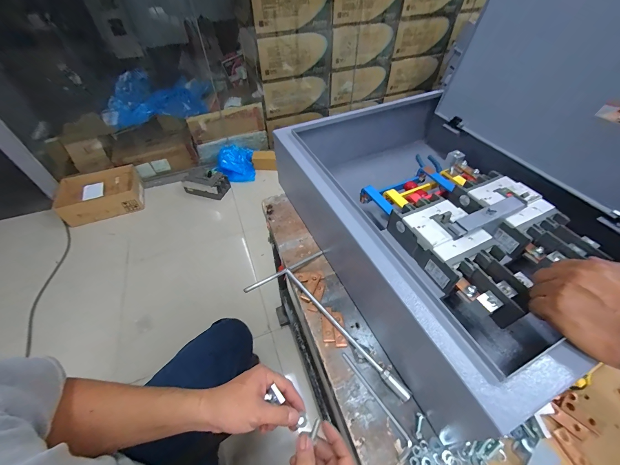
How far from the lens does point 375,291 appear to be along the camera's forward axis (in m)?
0.476

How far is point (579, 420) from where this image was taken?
357 mm

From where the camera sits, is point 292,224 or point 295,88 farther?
point 295,88

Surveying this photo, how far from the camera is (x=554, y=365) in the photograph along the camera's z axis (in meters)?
0.274

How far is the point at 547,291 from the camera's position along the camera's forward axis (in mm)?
309

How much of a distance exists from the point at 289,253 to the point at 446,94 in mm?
577

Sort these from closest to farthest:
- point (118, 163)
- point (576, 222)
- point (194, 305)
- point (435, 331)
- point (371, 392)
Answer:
point (435, 331), point (371, 392), point (576, 222), point (194, 305), point (118, 163)

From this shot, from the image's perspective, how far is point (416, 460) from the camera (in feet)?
1.118

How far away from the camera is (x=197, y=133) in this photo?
1620 mm

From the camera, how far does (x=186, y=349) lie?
60.6 cm

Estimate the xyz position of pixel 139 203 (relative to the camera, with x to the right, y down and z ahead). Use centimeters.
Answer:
(-94.0, -16.1, 146.0)

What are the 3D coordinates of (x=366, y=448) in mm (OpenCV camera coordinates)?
(74, 285, 349)

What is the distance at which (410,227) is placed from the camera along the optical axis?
45.2 centimetres

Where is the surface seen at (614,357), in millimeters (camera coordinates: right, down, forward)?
(292, 120, 254)

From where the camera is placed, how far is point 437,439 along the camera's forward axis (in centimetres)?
35.3

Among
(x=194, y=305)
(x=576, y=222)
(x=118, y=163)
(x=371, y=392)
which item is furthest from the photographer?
(x=118, y=163)

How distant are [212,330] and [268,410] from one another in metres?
0.355

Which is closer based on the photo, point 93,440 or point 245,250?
point 93,440

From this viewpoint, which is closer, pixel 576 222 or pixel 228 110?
pixel 576 222

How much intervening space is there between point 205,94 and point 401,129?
1352mm

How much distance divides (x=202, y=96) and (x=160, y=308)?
1.231 meters

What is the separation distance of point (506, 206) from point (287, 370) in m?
0.948

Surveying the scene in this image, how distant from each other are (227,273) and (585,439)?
1363 millimetres
